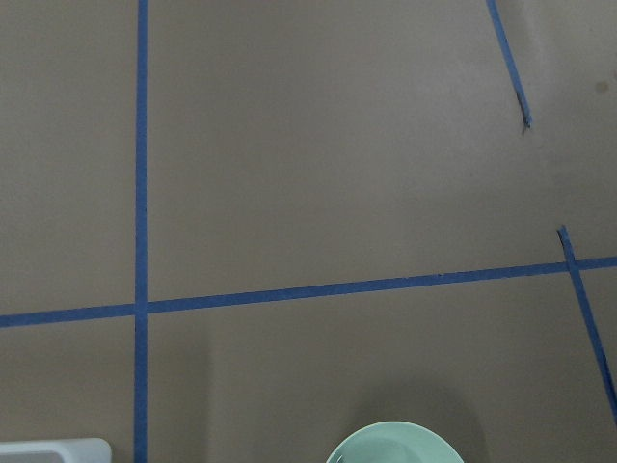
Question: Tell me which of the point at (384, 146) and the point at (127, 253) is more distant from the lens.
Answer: the point at (384, 146)

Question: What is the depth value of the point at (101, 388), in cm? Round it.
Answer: 35 centimetres

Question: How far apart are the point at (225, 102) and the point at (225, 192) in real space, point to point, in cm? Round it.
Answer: 10 centimetres

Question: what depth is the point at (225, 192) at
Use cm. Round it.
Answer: 42 centimetres

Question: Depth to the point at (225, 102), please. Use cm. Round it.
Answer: 45 centimetres

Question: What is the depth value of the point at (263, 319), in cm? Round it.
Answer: 38 centimetres

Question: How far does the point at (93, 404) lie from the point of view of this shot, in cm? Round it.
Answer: 35 centimetres

